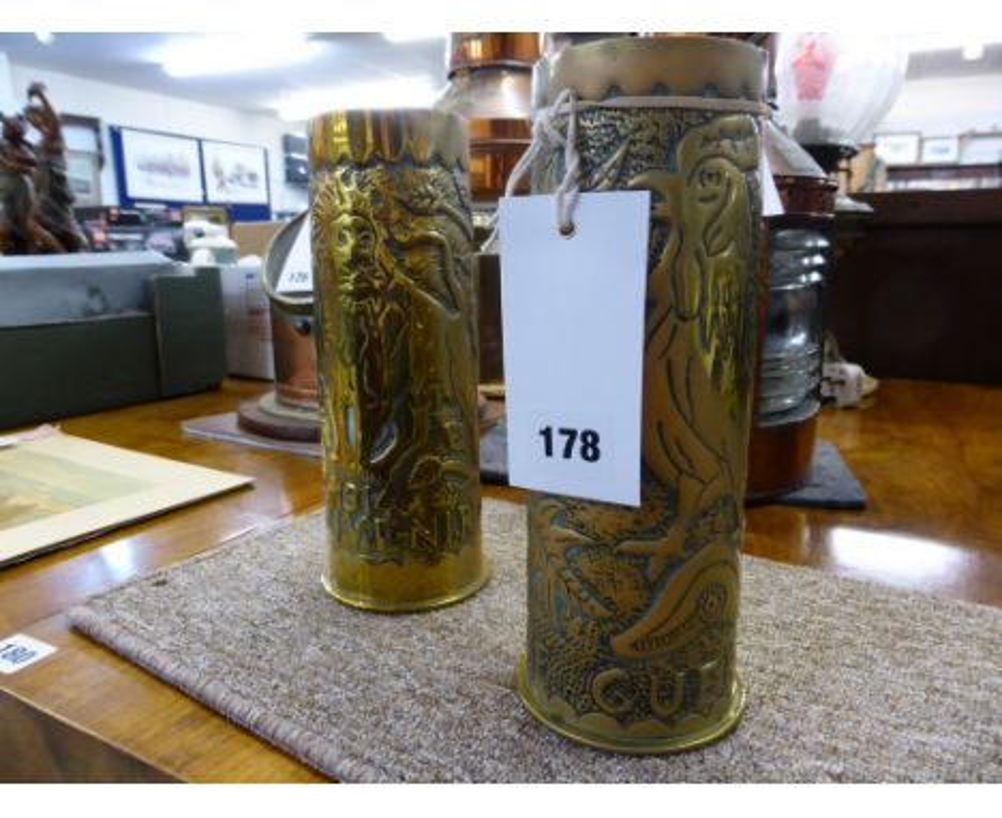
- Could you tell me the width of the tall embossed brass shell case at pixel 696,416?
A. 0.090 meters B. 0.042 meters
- A
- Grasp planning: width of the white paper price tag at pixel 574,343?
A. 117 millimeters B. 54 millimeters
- B
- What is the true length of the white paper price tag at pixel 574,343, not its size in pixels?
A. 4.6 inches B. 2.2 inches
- A
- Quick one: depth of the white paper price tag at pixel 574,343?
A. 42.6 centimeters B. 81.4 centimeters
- A
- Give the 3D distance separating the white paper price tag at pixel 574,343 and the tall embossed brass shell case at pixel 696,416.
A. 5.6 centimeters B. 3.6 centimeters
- A
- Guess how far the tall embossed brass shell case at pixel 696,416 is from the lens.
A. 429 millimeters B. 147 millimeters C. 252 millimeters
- A
